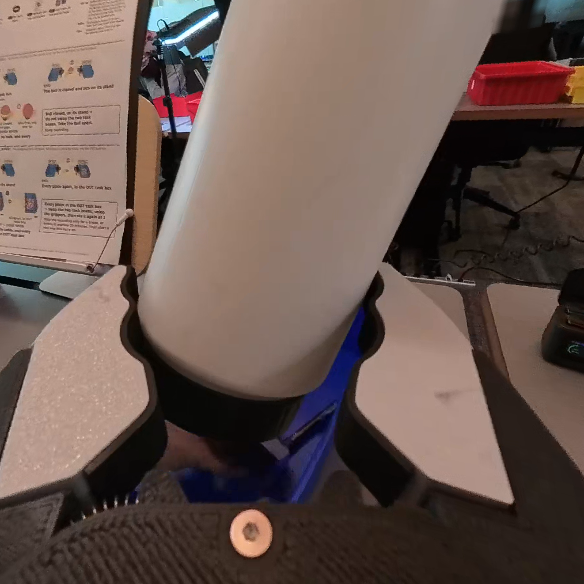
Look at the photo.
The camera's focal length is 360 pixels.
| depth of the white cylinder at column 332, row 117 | 76 millimeters. |
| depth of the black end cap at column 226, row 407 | 97 millimeters. |
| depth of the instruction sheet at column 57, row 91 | 434 millimeters. |
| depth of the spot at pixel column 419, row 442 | 70 millimeters. |
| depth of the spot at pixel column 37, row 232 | 455 millimeters. |
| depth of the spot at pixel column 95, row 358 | 79 millimeters. |
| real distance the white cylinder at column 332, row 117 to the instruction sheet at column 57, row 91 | 535 millimeters. |
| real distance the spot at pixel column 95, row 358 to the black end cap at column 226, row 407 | 37 millimeters. |
